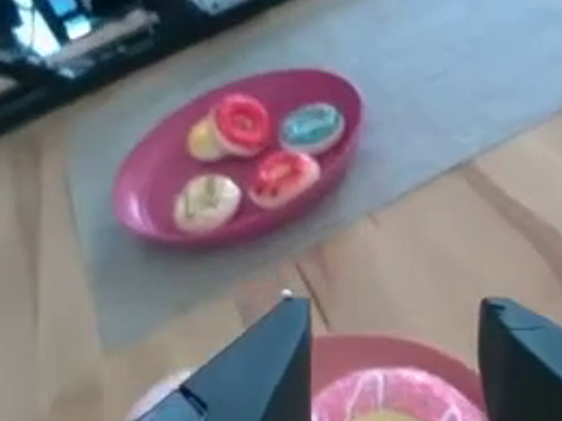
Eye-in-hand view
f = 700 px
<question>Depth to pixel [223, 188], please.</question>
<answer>Its depth is about 0.490 m.</answer>
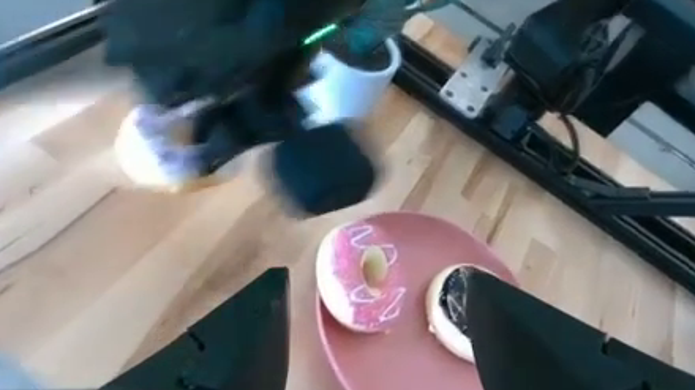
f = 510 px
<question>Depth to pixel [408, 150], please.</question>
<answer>Its depth is about 0.569 m.</answer>
